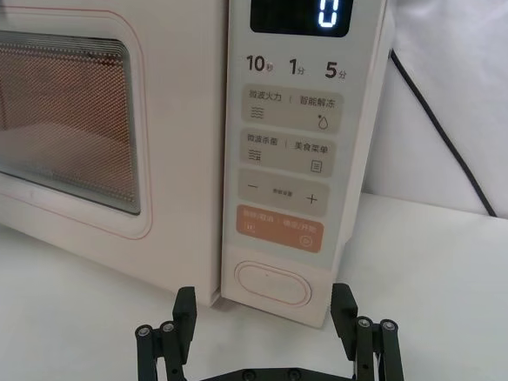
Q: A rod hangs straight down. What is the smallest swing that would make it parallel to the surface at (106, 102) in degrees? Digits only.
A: 1
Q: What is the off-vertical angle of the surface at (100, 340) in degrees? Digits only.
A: 90
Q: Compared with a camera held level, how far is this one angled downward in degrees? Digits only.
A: 26
